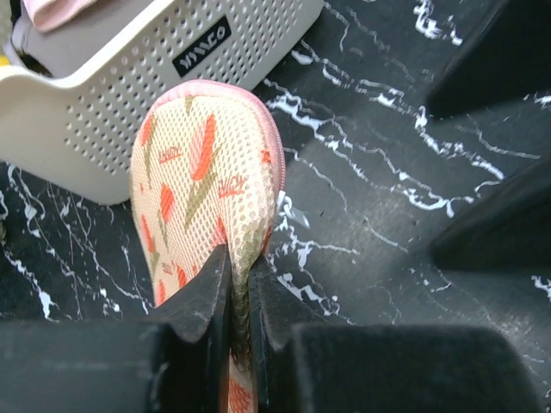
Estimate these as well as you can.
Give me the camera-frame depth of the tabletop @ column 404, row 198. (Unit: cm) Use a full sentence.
Relative to the camera, the tabletop @ column 404, row 198 sits at a depth of 32.9cm.
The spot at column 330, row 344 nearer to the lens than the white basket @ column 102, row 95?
yes
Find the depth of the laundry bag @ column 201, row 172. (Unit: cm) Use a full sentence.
The camera is separated from the laundry bag @ column 201, row 172 by 15.5cm.
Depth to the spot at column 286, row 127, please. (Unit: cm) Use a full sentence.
As far as I can tell, the spot at column 286, row 127 is 37.2cm from the camera.
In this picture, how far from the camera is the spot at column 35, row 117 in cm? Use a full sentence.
From where the picture was taken, the spot at column 35, row 117 is about 23.1cm away.
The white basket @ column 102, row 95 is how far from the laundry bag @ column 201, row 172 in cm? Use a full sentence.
In the real scene, the laundry bag @ column 201, row 172 and the white basket @ column 102, row 95 are separated by 15.2cm, point to point.
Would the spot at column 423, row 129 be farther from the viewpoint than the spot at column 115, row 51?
yes
